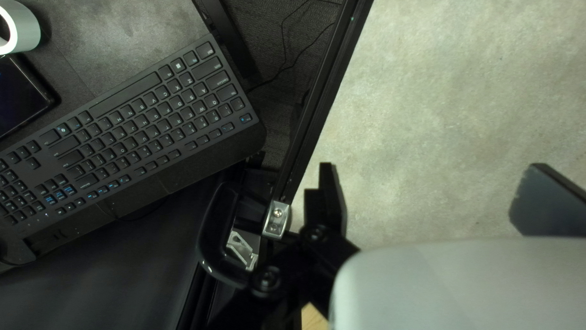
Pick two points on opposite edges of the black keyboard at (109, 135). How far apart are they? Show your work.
Physical size: about 12.5 cm
Endpoints: (90, 102), (135, 182)
Apparent size = sqrt((135 - 90)^2 + (182 - 102)^2) = 92 px
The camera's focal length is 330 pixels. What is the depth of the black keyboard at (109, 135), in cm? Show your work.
Depth = focal length * physical size / apparent size = 330 * 12.5 / 92 = 44.8 cm
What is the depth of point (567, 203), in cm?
12.5
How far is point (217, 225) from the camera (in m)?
0.368
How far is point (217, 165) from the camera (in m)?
0.489
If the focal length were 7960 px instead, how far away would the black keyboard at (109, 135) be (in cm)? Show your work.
Depth = focal length * physical size / apparent size = 7960 * 12.5 / 92 = 1081.5 cm
